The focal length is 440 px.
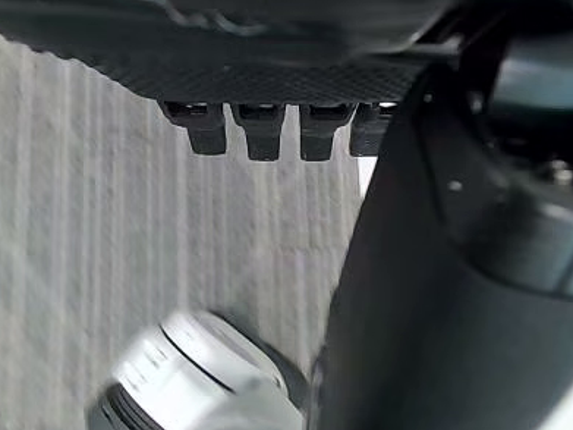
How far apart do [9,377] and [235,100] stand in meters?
0.60

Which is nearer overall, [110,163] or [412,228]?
[412,228]

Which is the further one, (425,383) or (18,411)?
(18,411)

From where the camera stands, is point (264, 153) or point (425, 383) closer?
point (425, 383)

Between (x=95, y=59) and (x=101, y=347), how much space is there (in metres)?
0.58

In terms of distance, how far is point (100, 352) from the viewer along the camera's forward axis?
569mm

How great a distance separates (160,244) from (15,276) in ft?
0.59

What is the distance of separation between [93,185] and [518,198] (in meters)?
0.62

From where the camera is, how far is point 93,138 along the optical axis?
0.60 metres

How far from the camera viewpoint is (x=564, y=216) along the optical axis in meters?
0.04

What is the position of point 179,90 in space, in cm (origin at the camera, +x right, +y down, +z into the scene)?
(-2.0, -2.3, 8.1)

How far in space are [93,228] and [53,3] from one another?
0.58 metres

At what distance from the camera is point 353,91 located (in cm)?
7.7

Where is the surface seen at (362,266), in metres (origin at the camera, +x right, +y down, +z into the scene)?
(0.012, 0.008, 0.067)

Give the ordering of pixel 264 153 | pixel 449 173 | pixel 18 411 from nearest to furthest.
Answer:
pixel 449 173 → pixel 264 153 → pixel 18 411

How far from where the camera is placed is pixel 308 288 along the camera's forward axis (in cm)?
64.3

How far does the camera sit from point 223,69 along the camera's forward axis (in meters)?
0.07

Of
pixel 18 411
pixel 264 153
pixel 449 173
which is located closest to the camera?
pixel 449 173

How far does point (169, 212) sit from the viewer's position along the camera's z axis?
613mm

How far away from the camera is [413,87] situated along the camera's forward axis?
0.196ft

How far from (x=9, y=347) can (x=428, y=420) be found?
619 mm

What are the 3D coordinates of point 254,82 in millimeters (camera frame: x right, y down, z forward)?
(-6, -23, 77)

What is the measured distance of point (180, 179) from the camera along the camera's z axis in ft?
2.05
